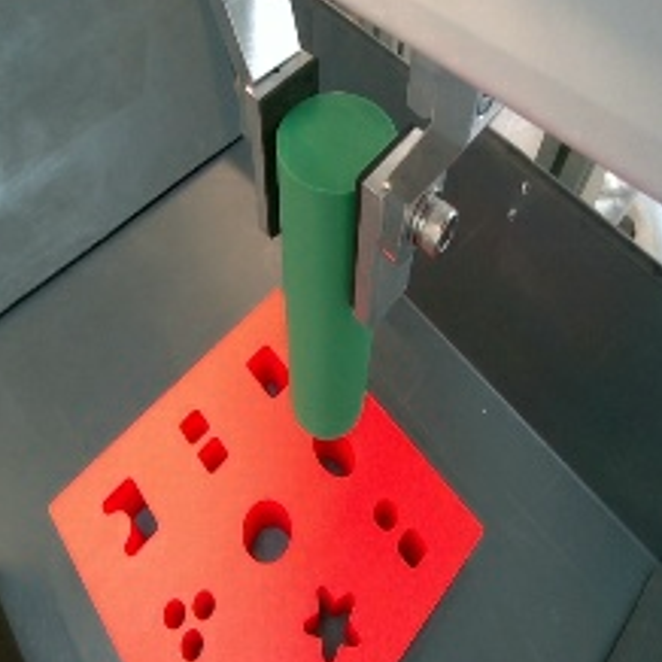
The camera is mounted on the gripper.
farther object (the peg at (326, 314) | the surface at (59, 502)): the surface at (59, 502)
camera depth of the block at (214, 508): 34 centimetres
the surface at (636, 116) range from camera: 6 centimetres
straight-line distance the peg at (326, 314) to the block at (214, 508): 24 centimetres
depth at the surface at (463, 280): 44 centimetres
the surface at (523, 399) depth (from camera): 44 centimetres
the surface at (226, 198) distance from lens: 54 centimetres
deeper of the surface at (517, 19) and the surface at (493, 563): the surface at (493, 563)
